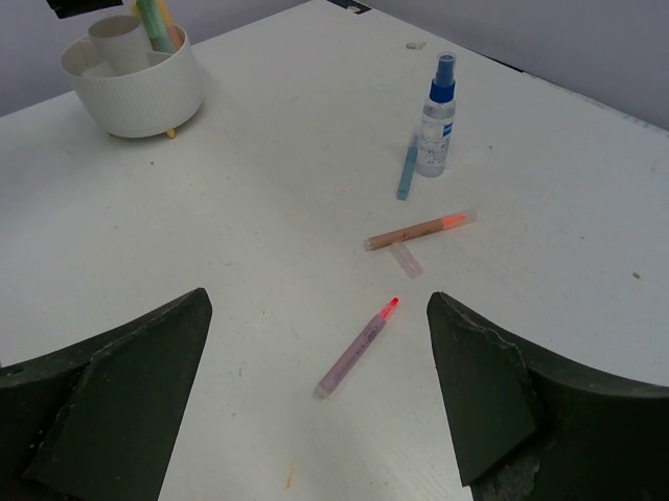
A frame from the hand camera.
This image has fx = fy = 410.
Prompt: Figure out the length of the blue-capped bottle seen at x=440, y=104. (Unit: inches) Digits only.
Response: 5.1

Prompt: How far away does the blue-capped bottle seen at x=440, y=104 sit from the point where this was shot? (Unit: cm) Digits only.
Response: 39.1

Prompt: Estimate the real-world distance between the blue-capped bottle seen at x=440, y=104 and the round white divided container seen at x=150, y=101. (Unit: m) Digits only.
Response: 0.330

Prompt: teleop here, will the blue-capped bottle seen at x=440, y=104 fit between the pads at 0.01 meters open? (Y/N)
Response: N.

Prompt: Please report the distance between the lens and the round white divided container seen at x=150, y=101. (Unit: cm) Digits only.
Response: 47.4

